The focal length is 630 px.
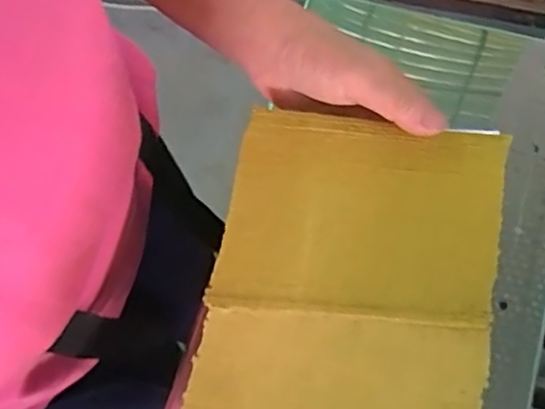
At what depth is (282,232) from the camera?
0.368 metres

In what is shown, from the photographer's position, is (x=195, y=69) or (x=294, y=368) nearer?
(x=294, y=368)

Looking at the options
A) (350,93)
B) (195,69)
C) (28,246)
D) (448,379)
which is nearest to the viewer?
(28,246)

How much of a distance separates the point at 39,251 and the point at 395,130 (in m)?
0.210

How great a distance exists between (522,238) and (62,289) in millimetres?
872

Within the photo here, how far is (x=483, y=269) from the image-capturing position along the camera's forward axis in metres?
0.345

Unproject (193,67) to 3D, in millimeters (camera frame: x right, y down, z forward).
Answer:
(-152, -274, 1310)

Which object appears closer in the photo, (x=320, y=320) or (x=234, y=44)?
(x=320, y=320)

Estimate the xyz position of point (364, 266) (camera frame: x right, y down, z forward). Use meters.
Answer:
(0.053, 0.036, 0.355)

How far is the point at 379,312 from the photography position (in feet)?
1.137

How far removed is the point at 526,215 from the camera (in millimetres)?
998

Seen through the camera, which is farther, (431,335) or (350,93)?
(350,93)

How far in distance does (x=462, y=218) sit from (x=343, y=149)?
83 millimetres

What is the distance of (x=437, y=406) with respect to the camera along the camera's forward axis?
326mm

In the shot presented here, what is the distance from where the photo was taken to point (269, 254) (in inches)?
14.38

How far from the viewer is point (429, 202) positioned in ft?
1.179

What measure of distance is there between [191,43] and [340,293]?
3.375ft

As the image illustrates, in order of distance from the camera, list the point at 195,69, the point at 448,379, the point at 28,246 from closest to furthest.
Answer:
the point at 28,246 < the point at 448,379 < the point at 195,69

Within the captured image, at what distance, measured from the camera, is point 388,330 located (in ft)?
1.123

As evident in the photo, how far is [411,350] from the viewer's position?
337 millimetres

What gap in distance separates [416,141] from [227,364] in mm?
170

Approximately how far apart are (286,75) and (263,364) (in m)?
0.175

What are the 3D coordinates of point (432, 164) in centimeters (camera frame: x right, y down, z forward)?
(9.6, -2.4, 36.7)
